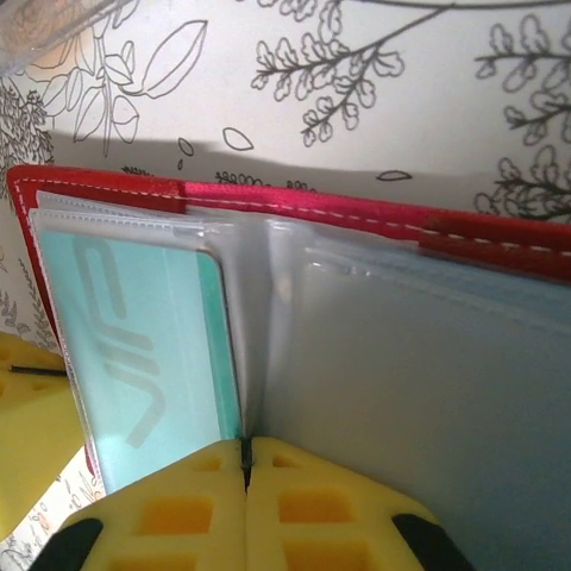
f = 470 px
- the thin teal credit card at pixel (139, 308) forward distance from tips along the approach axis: 1.7 centimetres
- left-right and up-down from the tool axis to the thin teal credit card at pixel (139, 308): 2.2 centimetres left, 2.6 centimetres up
